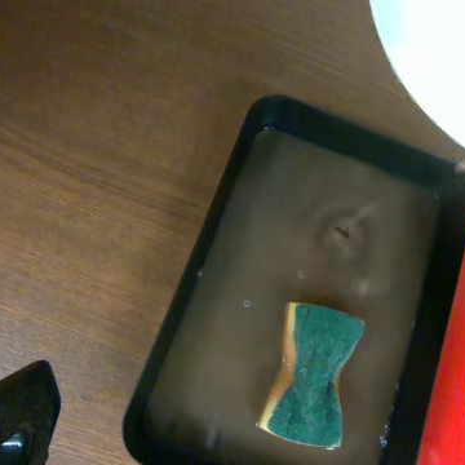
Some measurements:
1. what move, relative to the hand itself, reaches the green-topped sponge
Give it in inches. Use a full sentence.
My fingers reach the green-topped sponge once I move 0.9 in right, 6.4 in down and 5.0 in forward.
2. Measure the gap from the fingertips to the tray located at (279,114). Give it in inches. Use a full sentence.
The gap from the gripper tips to the tray located at (279,114) is around 11.0 in.
